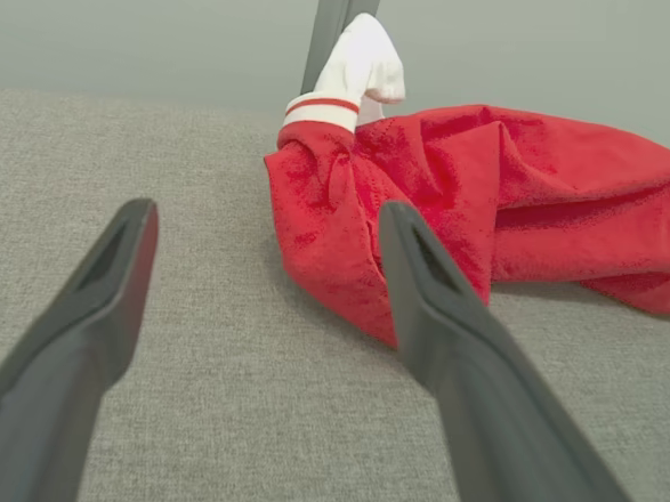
**Which one's further back, the spot at x=426, y=258 or the spot at x=2, y=415?**
the spot at x=426, y=258

**distance camera the spot at x=111, y=43
Report lengths in millimeters.**
651 millimetres

**what depth is the spot at x=147, y=224 at
Report lengths in millimeters.**
95 millimetres

